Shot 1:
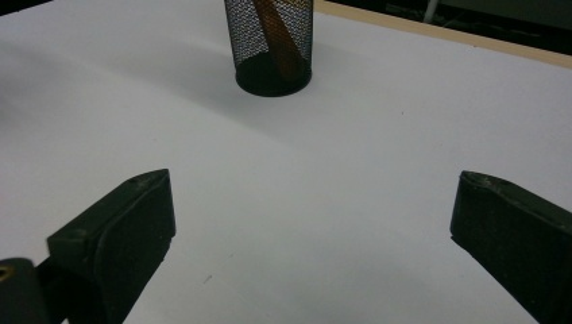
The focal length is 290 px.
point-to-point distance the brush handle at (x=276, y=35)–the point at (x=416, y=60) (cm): 18.3
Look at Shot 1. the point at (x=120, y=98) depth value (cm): 30.1
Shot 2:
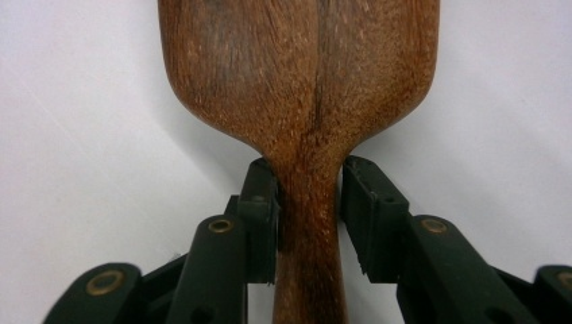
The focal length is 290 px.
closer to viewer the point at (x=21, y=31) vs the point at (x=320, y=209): point at (x=320, y=209)
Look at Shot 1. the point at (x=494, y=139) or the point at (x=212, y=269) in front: point at (x=212, y=269)
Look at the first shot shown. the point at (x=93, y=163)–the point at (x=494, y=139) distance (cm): 33.9
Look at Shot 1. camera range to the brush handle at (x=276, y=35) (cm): 25.2
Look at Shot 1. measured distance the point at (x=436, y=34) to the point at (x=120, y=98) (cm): 42.4
